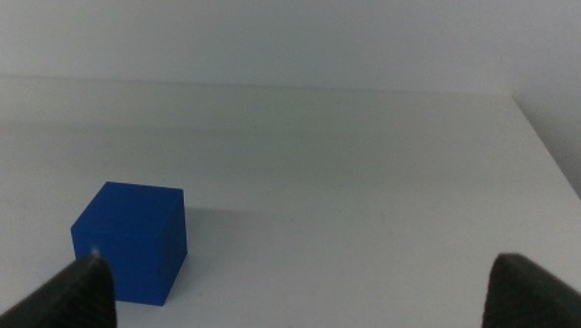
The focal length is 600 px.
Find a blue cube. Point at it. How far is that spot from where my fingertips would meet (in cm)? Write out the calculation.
Where the fingertips would meet: at (296, 305), depth ~ 11.9 cm
Blue cube: at (129, 225), depth ~ 34.4 cm
Forward = object depth - fingertip depth = 34.4 - 11.9 = 22.5 cm
Right of the fingertips ~ -8.1 cm
Down from the fingertips ~ 1.5 cm
Straight-line distance = sqrt(forward**2 + right**2 + down**2) = sqrt(22.5**2 + (-8.1)**2 + 1.5**2) = 24.0 cm
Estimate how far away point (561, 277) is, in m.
0.384
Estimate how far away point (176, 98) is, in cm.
62.3
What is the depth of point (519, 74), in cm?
61.9
